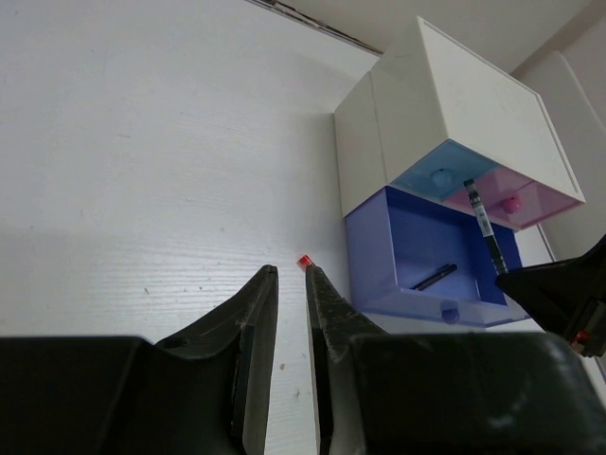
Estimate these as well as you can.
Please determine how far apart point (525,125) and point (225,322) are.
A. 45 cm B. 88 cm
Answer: A
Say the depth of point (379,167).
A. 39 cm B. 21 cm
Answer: A
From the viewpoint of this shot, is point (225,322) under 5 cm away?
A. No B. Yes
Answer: A
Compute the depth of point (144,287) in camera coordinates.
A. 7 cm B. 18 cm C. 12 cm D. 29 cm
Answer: D
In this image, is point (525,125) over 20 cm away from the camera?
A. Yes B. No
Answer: A
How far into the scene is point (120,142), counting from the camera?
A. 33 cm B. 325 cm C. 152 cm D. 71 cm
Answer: A
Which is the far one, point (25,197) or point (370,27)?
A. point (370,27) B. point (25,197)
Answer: A
